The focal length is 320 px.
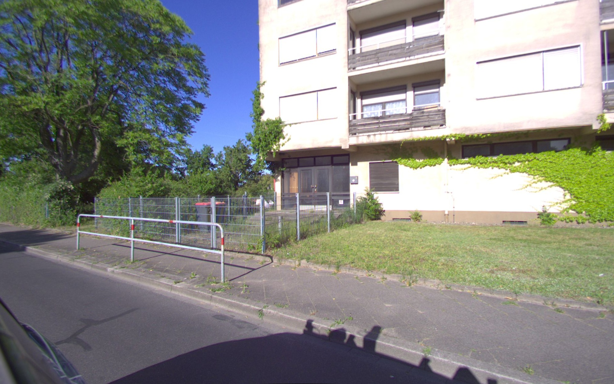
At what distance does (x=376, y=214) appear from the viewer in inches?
547

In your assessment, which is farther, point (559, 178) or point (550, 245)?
point (559, 178)

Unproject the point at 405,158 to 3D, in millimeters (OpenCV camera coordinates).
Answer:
(4482, -1362, 13929)

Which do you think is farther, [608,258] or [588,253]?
[588,253]

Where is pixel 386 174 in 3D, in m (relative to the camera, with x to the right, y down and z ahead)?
(3.80, -0.72, 14.40)

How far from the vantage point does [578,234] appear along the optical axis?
9057 millimetres

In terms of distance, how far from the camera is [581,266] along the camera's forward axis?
524 cm

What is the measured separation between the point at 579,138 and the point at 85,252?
16163mm

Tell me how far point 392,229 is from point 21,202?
18212 millimetres

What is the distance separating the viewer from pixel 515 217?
39.8ft

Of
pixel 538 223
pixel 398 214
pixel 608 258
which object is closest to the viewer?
pixel 608 258

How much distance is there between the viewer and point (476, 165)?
12.7 meters

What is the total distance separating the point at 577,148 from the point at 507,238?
559cm

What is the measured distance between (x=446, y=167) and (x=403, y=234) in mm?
4989

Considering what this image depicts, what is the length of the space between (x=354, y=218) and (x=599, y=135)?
882cm

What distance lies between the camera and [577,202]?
37.0 ft

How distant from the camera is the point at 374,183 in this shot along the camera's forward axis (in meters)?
14.6

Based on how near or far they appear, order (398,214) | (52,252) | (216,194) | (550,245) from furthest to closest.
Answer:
1. (216,194)
2. (398,214)
3. (52,252)
4. (550,245)

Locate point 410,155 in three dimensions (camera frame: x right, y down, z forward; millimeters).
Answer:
(4699, -1492, 13817)

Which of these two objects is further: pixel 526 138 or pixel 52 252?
pixel 526 138

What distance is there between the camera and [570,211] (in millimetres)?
11339

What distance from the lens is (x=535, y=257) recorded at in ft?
19.8

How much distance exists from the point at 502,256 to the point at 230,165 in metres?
45.1
